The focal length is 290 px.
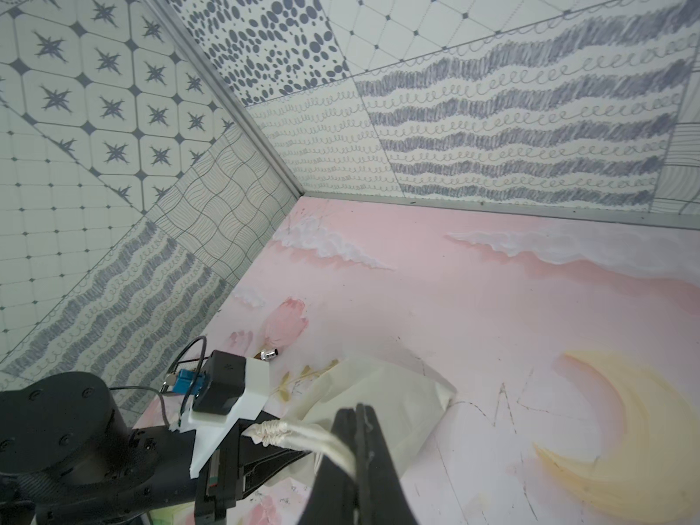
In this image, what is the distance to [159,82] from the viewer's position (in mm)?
640

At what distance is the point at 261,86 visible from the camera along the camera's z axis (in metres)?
0.65

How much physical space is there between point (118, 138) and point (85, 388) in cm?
59.6

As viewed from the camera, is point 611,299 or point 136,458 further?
point 611,299

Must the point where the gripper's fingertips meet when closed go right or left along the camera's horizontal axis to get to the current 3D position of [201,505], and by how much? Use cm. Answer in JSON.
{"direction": "left", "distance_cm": 11.1}

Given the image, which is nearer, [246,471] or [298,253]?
[246,471]

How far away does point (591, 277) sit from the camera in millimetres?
395

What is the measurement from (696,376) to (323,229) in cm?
64.7

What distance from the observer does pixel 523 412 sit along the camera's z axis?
0.35 meters

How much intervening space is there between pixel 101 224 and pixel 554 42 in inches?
32.10

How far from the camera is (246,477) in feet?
0.87

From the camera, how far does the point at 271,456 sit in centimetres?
26.6

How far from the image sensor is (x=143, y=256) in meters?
0.68

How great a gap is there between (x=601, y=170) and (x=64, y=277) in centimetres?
94.6

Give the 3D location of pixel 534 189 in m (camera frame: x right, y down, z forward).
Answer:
(0.312, -0.116, 0.492)

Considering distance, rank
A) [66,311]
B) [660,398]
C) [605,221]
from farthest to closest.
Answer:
[66,311] > [605,221] > [660,398]

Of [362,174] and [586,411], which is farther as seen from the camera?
[362,174]

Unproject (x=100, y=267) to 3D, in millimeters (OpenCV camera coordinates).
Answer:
(-525, 9, 622)

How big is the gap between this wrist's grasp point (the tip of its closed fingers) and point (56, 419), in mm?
209

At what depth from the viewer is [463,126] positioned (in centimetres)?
46.6

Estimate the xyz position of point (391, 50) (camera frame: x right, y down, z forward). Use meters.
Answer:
(0.062, -0.295, 0.432)

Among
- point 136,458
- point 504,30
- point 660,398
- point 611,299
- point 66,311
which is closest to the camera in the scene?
point 136,458

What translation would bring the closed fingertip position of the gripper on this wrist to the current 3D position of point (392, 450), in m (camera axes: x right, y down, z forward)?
(0.051, 0.163, 0.264)

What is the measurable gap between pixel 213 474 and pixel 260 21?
0.63 meters

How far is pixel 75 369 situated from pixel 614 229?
3.299ft

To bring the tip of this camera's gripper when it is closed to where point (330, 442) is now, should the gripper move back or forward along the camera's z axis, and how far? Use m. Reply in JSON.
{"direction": "back", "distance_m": 0.019}

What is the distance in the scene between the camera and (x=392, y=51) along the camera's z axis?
433 millimetres
